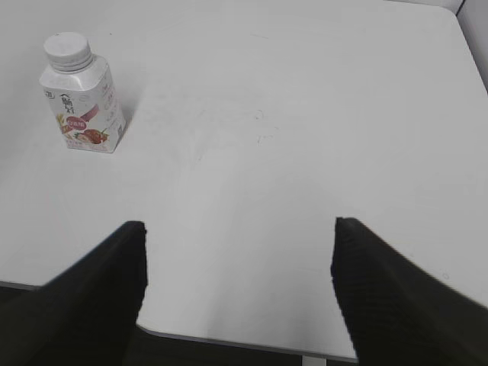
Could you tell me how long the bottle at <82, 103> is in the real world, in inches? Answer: 5.0 inches
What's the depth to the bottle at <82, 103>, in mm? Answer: 374 millimeters
